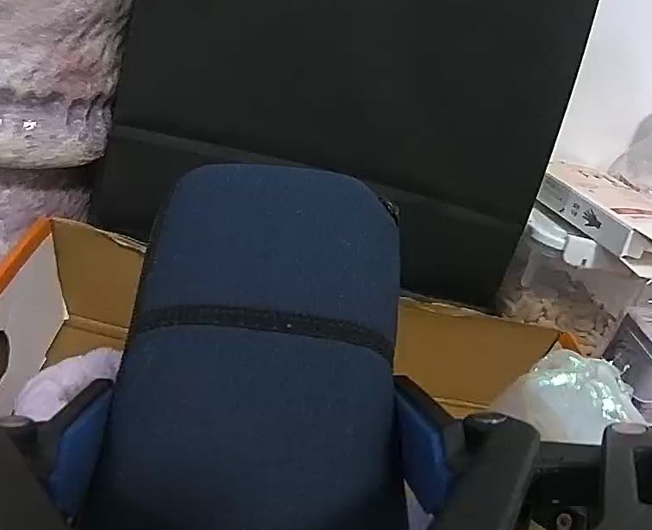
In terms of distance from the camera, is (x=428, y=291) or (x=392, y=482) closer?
(x=392, y=482)

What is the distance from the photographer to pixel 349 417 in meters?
0.13

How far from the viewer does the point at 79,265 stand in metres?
0.36

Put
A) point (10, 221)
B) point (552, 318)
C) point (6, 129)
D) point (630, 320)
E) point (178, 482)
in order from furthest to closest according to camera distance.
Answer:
point (630, 320), point (552, 318), point (10, 221), point (6, 129), point (178, 482)

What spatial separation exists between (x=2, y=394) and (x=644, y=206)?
418mm

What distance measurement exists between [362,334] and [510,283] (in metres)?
0.30

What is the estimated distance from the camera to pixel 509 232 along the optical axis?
383 mm

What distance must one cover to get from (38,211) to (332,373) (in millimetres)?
299

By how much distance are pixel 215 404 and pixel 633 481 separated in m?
0.08

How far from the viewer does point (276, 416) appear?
126mm

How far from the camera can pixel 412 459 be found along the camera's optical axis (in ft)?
0.41

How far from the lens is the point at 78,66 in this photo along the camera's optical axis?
32.7 cm

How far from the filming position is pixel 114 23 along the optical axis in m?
0.33

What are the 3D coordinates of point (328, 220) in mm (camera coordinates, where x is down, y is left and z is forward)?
(-11, -1, 163)

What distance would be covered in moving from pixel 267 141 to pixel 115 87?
9.5 centimetres

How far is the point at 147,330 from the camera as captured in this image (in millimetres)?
140

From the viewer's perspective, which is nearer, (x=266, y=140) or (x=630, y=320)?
(x=266, y=140)

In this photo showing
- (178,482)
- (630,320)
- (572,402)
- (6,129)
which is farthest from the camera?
(630,320)

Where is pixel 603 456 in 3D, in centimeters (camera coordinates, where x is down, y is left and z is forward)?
(3.0, -4.4, 9.1)

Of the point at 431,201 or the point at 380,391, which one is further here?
the point at 431,201

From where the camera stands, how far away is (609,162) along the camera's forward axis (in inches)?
19.73

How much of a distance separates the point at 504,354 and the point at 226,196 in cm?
28.0

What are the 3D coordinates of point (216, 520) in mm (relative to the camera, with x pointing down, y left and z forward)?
(48, 20, 114)
